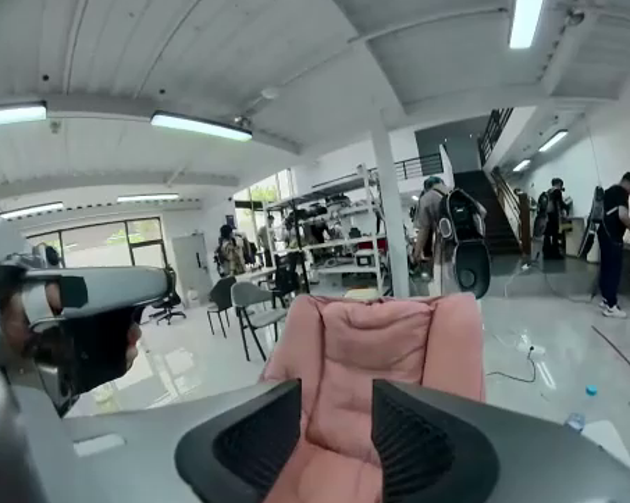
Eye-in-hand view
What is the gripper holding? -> Nothing.
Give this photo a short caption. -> People at work in a bright, white workshop
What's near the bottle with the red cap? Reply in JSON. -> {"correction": "The bottle's cap is blue, not red.", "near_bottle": "a white surface at the lower right"}
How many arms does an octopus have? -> Eight.
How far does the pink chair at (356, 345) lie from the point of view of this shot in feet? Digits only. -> 2.0
